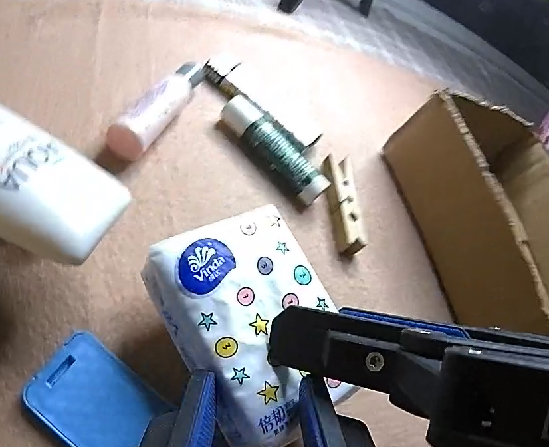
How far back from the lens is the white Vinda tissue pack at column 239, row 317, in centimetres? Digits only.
12.2

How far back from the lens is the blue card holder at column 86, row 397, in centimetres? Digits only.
11.9

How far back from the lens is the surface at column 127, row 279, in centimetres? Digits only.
15.1

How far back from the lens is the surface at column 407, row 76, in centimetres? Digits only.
37.4

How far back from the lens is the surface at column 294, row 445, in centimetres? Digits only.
14.7

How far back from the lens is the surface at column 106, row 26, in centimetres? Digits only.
22.1

